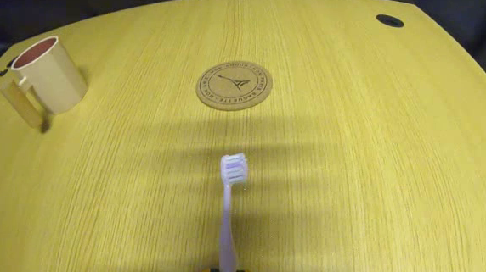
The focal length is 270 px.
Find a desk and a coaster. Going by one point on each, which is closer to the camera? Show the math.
Desk: pixel (394, 183), depth: about 21.6 cm
Coaster: pixel (234, 85), depth: about 31.0 cm
Comparison: 21.6 < 31.0
Answer: desk
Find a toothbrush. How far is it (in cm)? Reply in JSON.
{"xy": [228, 218], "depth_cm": 16.2}
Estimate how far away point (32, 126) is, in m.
0.294
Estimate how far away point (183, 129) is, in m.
0.286
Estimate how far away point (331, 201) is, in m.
0.219
